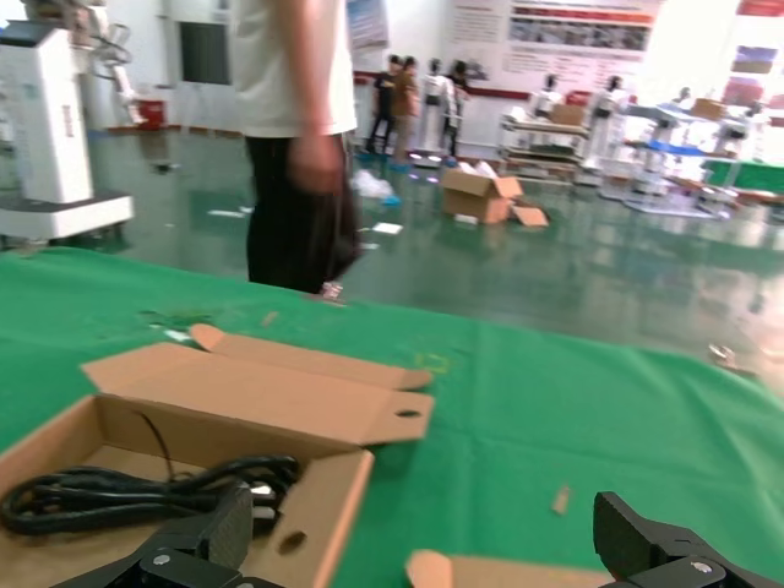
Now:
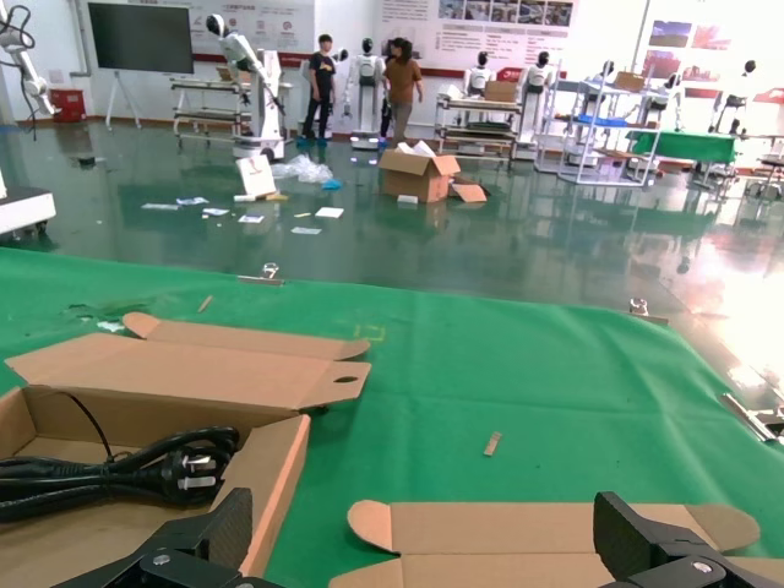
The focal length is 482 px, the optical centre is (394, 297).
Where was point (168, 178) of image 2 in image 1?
[235, 186]
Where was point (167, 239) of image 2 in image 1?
[230, 245]
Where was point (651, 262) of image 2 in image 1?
[720, 299]
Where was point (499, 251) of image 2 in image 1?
[557, 278]
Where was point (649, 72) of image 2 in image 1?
[729, 100]
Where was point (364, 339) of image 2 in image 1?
[426, 369]
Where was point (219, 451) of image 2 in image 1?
[278, 480]
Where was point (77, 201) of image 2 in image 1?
[152, 204]
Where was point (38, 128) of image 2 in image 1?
[123, 134]
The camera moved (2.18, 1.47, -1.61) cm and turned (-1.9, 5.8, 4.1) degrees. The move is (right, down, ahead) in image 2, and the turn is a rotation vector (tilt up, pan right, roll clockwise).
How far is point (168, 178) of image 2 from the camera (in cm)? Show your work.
In image 1: (235, 186)
Lens distortion: small
Corrected for the turn = (235, 186) rotated by (1.9, -5.8, -4.1) degrees = (169, 178)
Shift in x = 169 - 168 = 1 px, too small to triangulate
Estimated depth ≈ 418.5 cm
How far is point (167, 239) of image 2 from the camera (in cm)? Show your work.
In image 1: (230, 245)
Lens distortion: small
Corrected for the turn = (230, 245) rotated by (1.9, -5.8, -4.1) degrees = (169, 240)
Shift in x = 169 - 167 = 2 px, too small to triangulate
Estimated depth ≈ 297.6 cm
